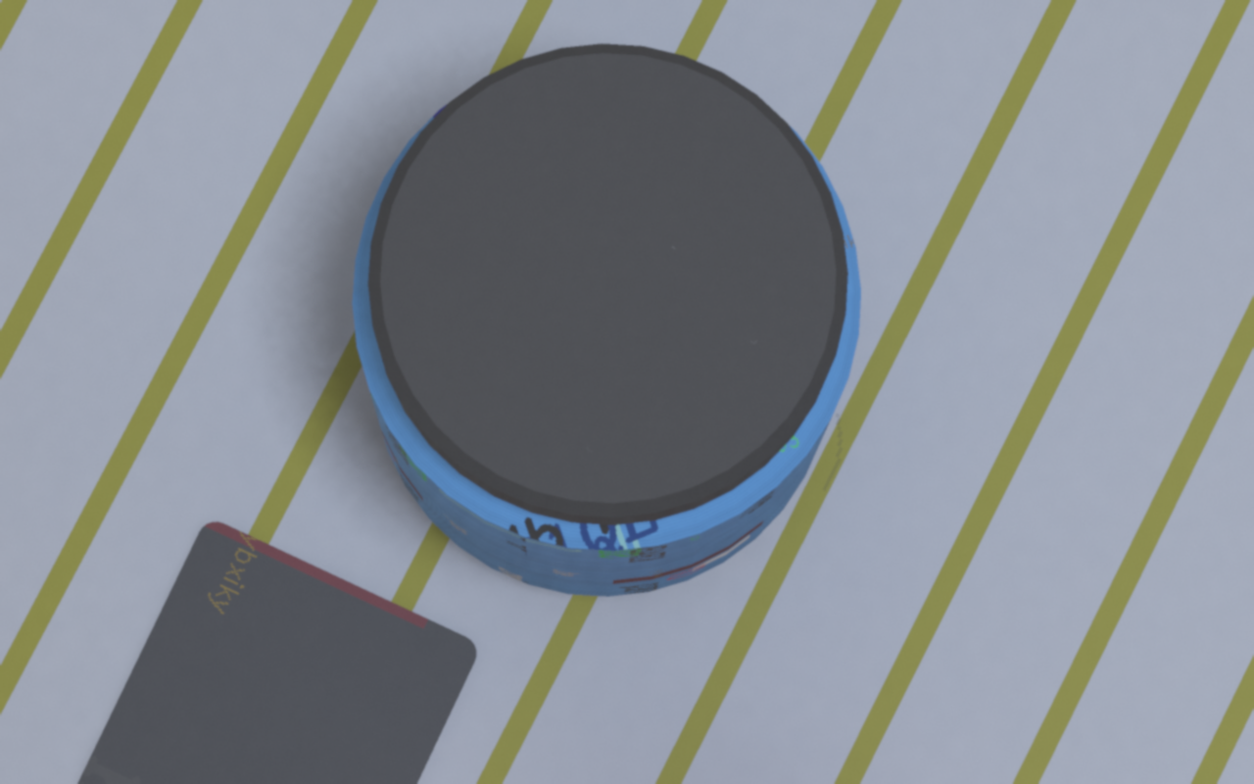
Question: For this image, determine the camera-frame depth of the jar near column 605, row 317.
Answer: 69.2 centimeters

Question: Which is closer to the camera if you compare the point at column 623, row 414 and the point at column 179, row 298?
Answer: The point at column 623, row 414

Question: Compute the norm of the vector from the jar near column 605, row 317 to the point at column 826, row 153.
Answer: 12.0 centimeters

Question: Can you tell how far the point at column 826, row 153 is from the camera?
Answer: 80.1 centimeters

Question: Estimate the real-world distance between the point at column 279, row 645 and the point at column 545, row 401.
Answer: 11.6 centimeters

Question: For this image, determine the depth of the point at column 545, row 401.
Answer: 69.0 centimeters

